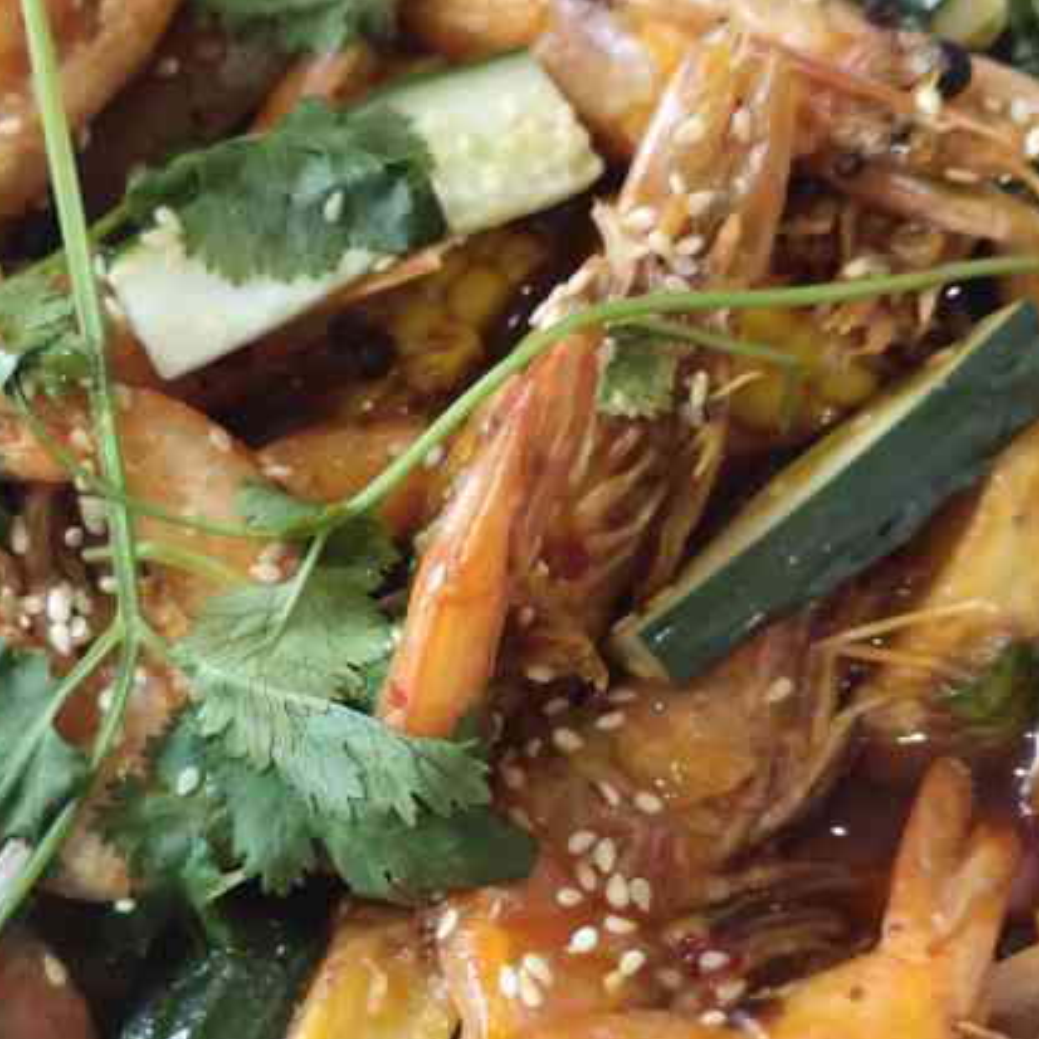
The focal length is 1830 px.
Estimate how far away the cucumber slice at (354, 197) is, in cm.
21.5
